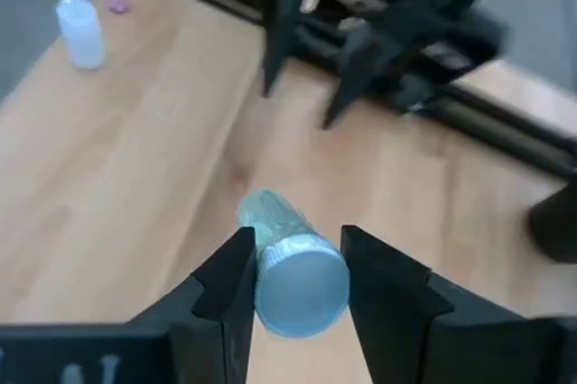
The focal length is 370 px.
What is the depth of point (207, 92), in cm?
38.7
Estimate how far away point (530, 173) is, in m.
0.53
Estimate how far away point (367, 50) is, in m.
0.19
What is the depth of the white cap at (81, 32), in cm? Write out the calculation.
Physical span ≈ 3.3 cm
Edges: (63, 37), (100, 28)
Span in the image = √((100 - 63)² + (37 - 28)²) = 38 px
Depth = focal length × physical span / span in the image = 370 × 3.3 / 38 = 32.1 cm
